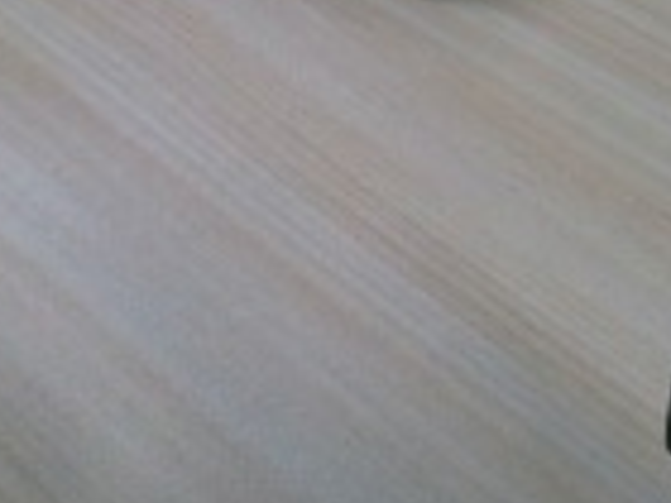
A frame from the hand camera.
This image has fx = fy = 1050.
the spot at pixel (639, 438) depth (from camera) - 6 inches.
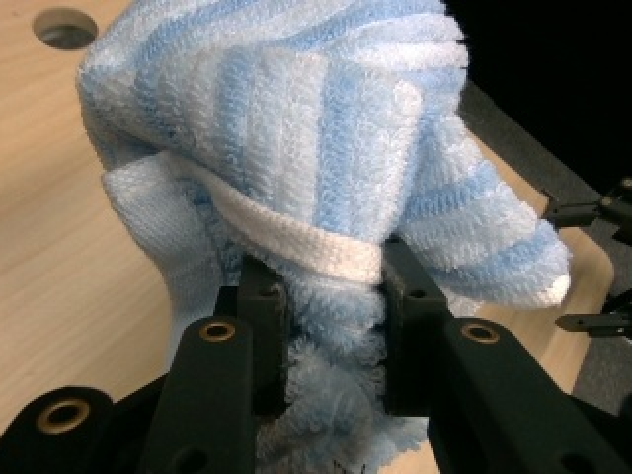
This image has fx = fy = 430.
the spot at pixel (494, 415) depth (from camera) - 2 inches.
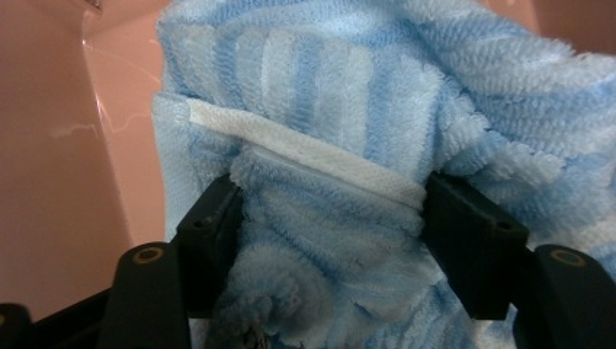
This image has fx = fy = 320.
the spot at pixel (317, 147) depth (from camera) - 3 inches.
